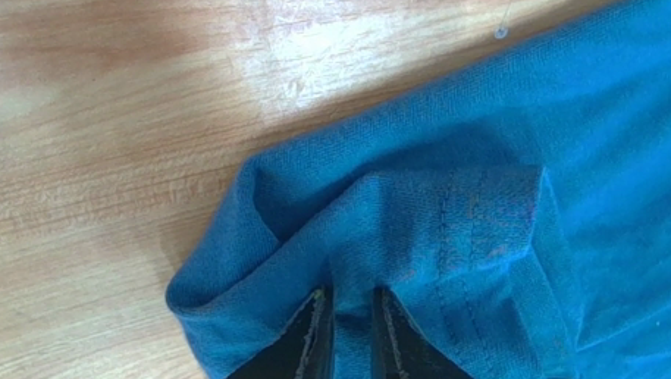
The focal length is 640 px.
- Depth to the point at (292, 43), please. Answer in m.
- About 0.124 m
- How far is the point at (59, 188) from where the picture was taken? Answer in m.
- About 0.123 m
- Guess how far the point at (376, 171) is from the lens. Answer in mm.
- About 138 mm
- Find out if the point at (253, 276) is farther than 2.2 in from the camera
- Yes
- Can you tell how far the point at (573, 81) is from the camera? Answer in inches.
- About 5.6 in
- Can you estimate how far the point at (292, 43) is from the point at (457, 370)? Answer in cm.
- About 6.8 cm
